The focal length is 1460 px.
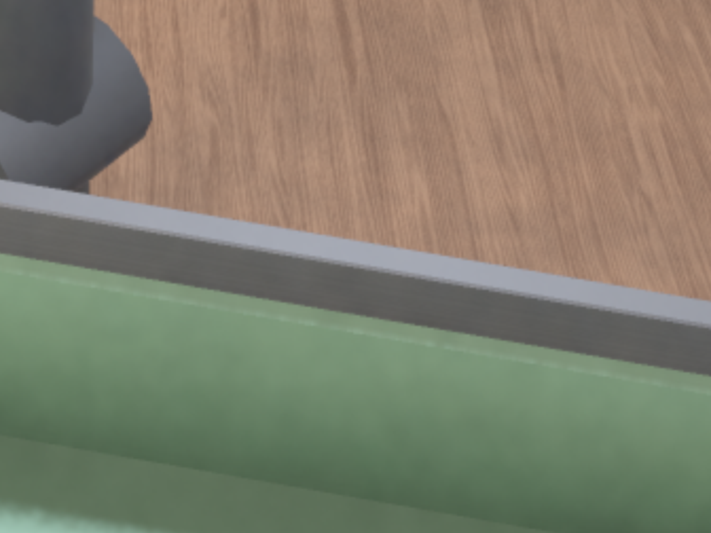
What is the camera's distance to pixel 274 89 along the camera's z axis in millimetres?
1224

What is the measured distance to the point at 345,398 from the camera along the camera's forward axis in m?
0.571

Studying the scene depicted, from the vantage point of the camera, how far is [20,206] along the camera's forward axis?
0.507 metres

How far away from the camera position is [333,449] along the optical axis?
0.603 meters

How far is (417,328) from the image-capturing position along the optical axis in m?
0.541
